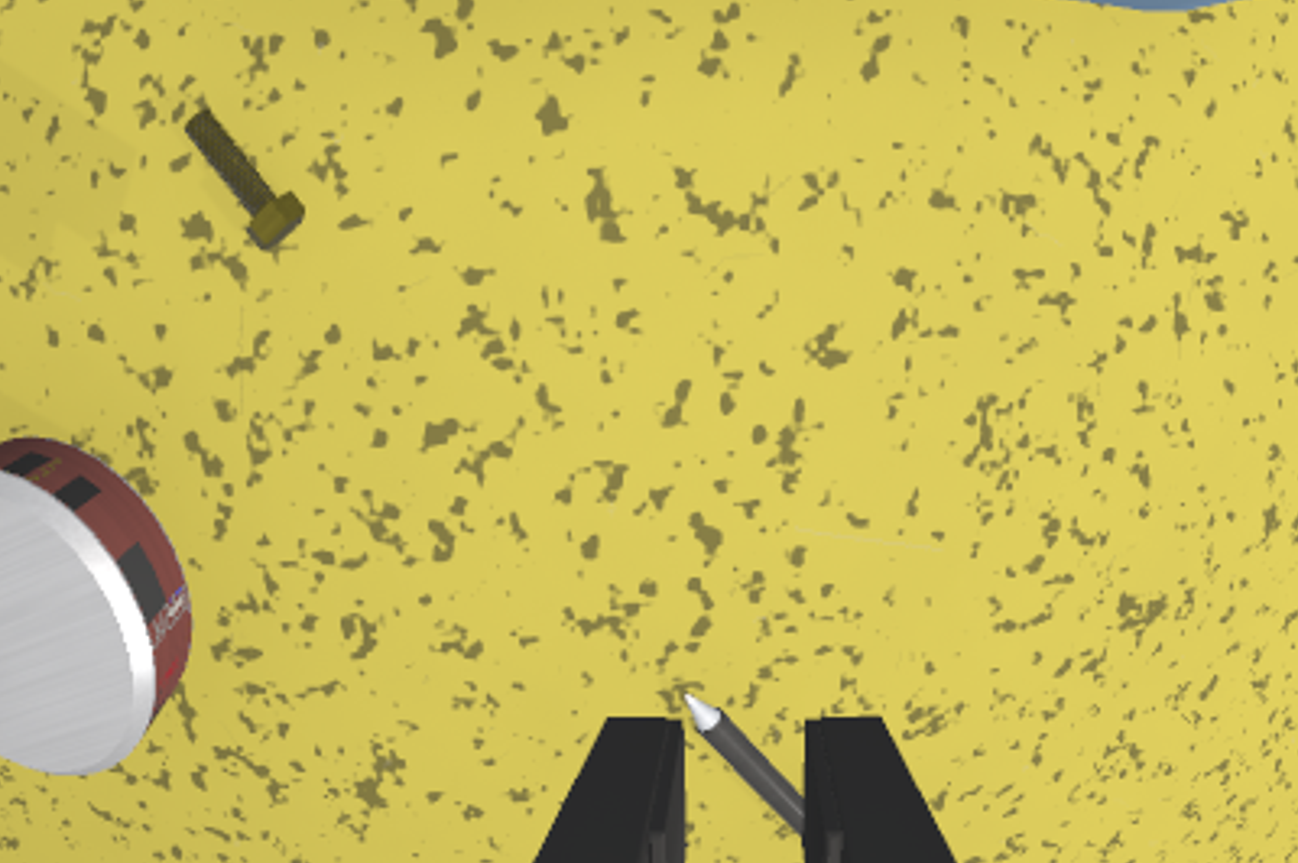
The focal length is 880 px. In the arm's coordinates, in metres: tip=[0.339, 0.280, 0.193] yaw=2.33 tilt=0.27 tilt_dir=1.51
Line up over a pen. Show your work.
Pen: pixel (747, 760)
Going straight down, the gripper lands at: (665, 526)
Offset right in the image ≈ 0.019 m
Offset up in the image ≈ -0.067 m
Image right, in the arm's axes = (cos(yaw), sin(yaw)) = (cos(2.33), sin(2.33)) = (-0.688, 0.725)
Image up, in the arm's axes = (-sin(yaw), cos(yaw)) = (-0.725, -0.688)
Move = offset right × image right + offset up × image up = 0.019 × (-0.688, 0.725) + (-0.067) × (-0.725, -0.688) = (0.036, 0.060) m
Target = tip + move = (0.339, 0.280) + (0.036, 0.060) = (0.375, 0.340) m
Length of the move = √(0.036² + 0.060²) = 0.070 m
Lined up to begin with (within 0.02 m)? 0.070 ≥ 0.02, so no
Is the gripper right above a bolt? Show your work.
Bolt: pixel (244, 183)
Going straight down, the gripper lands at: (665, 526)
Offset right in the image ≈ -0.093 m
Offset up in the image ≈ 0.090 m
Image right, in the arm's axes = (cos(yaw), sin(yaw)) = (cos(2.33), sin(2.33)) = (-0.688, 0.725)
Image up, in the arm's axes = (-sin(yaw), cos(yaw)) = (-0.725, -0.688)
Move = offset right × image right + offset up × image up = -0.093 × (-0.688, 0.725) + 0.090 × (-0.725, -0.688) = (-0.001, -0.129) m
Target = tip + move = (0.339, 0.280) + (-0.001, -0.129) = (0.338, 0.151) m
Length of the move = √((-0.001)² + (-0.129)²) = 0.129 m
Lined up (within 0.02 m)? 0.129 ≥ 0.02, so no
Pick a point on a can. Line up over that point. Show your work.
Can: pixel (40, 605)
Going straight down, the gripper lands at: (665, 526)
Offset right in the image ≈ -0.152 m
Offset up in the image ≈ 0.002 m
Image right, in the arm's axes = (cos(yaw), sin(yaw)) = (cos(2.33), sin(2.33)) = (-0.688, 0.725)
Image up, in the arm's axes = (-sin(yaw), cos(yaw)) = (-0.725, -0.688)
Move = offset right × image right + offset up × image up = -0.152 × (-0.688, 0.725) + 0.002 × (-0.725, -0.688) = (0.103, -0.112) m
Target = tip + move = (0.339, 0.280) + (0.103, -0.112) = (0.442, 0.168) m
Length of the move = √(0.103² + (-0.112)²) = 0.152 m
Lined up to begin with (within 0.02 m)? 0.152 ≥ 0.02, so no
